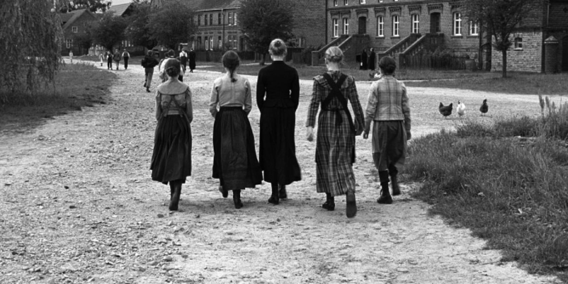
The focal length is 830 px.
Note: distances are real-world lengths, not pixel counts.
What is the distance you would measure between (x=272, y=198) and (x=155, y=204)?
1.43m

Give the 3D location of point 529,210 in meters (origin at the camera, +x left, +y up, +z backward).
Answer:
(-2.57, -0.72, -8.68)

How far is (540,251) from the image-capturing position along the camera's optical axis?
7.12 metres

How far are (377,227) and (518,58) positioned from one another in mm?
42586

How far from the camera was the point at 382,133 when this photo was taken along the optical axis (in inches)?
400

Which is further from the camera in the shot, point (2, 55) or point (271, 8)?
point (271, 8)

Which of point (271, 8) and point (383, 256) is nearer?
point (383, 256)

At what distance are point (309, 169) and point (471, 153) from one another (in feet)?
8.39

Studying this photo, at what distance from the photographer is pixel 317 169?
9.66m

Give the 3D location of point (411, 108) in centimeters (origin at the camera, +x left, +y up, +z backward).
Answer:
(-362, 95, -2353)

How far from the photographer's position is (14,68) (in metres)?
23.2

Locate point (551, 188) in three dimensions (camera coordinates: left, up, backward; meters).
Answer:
(-2.93, -0.51, -9.12)

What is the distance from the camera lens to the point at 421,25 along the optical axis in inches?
2379

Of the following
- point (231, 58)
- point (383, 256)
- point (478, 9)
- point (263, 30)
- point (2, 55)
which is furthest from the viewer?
point (263, 30)

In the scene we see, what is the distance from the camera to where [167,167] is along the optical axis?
9836 mm

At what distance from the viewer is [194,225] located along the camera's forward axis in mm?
8875

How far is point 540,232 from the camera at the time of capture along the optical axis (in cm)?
766

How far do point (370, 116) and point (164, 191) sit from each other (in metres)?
3.02

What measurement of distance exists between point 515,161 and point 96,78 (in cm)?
3567

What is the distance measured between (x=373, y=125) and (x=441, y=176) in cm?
124

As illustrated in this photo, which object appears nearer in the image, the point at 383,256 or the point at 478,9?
the point at 383,256

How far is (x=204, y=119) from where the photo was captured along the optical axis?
21406 mm

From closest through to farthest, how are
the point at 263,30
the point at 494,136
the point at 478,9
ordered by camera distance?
the point at 494,136 < the point at 478,9 < the point at 263,30
